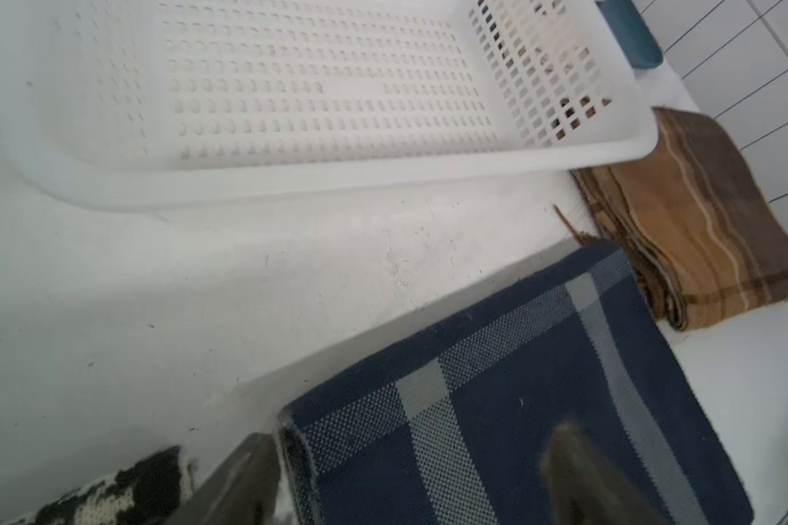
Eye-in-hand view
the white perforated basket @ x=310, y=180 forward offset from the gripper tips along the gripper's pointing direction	0.080m
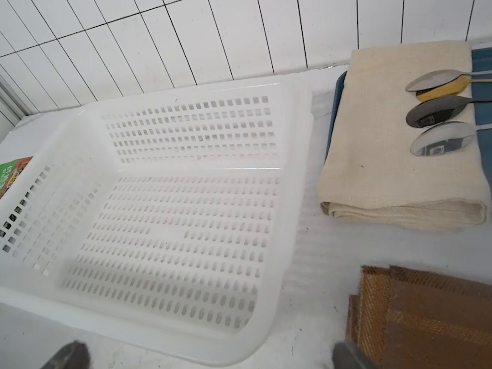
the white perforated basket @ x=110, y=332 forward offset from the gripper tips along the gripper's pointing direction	0.097m
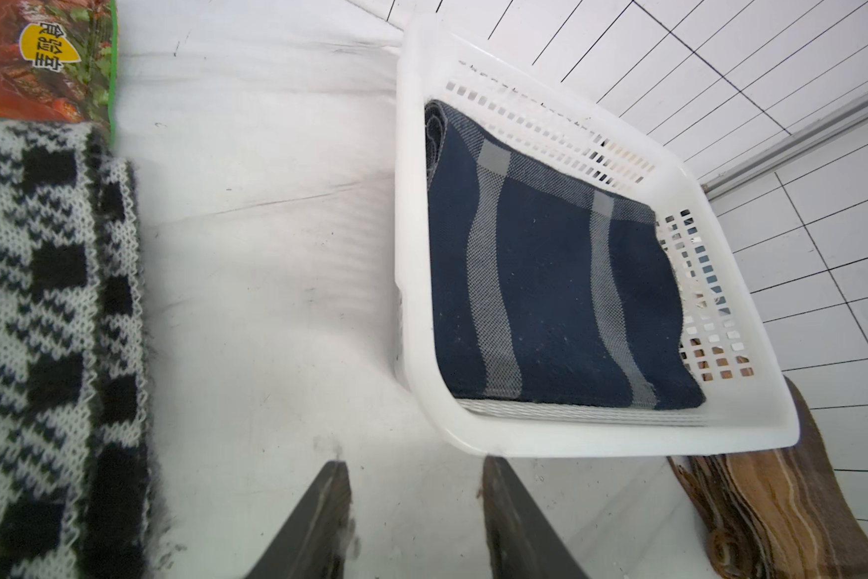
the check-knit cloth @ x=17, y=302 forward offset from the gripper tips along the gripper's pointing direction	0.052m
